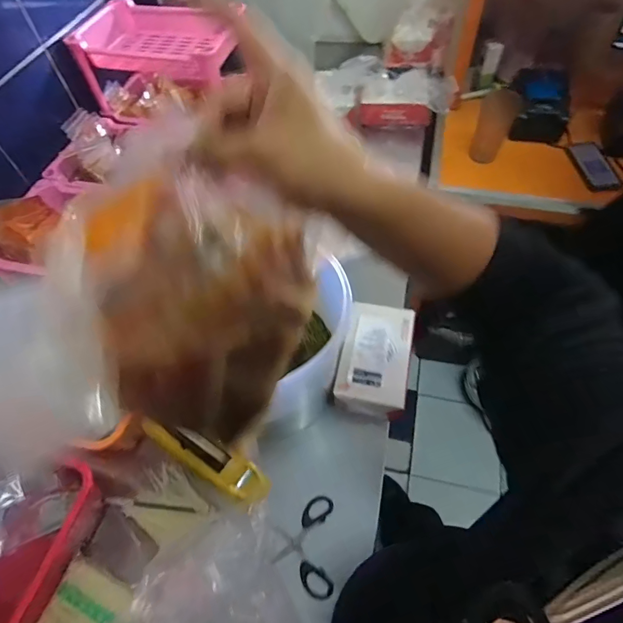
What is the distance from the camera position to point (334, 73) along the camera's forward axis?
1142mm

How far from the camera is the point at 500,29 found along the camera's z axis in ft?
4.222

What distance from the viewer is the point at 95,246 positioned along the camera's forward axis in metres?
0.278

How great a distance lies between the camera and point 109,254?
274 millimetres

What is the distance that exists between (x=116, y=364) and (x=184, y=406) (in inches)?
2.09

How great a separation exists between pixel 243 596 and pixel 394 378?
0.357m

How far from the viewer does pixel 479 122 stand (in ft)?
3.452

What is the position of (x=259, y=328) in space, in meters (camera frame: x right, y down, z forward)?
(-0.036, 0.012, 0.285)

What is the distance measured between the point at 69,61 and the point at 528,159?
1.053m

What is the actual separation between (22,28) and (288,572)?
981 mm

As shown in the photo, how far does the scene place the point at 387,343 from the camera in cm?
67.9

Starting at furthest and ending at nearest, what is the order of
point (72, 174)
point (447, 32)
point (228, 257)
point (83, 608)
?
point (447, 32), point (72, 174), point (83, 608), point (228, 257)

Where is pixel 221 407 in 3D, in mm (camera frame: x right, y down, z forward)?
(-64, 69, 292)

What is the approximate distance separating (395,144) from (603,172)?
0.525 metres

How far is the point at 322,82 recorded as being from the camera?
117.2 centimetres

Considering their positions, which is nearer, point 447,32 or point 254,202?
point 254,202

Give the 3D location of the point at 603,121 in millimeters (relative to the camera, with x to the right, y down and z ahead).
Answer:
(816, -530, 1141)

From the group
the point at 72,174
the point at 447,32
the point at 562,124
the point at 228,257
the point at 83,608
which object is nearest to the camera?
the point at 228,257

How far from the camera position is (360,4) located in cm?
135.0

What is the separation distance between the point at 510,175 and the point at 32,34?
1.084 metres

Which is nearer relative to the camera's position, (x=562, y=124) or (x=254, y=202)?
(x=254, y=202)

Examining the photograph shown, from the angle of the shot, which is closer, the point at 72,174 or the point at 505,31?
the point at 72,174

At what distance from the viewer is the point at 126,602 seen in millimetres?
543
